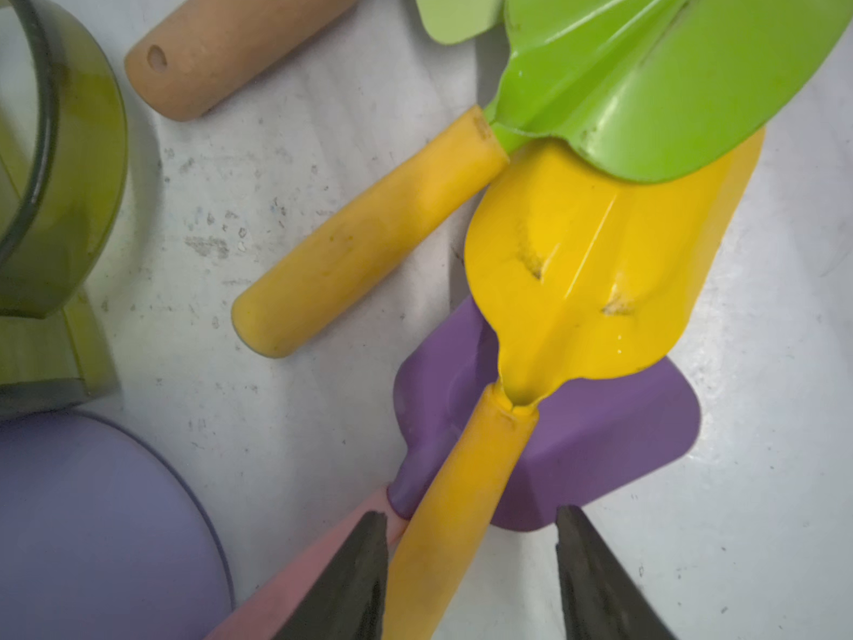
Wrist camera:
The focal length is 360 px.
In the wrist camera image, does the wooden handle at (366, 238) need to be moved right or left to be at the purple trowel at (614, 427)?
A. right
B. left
A
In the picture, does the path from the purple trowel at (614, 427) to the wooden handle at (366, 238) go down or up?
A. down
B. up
B
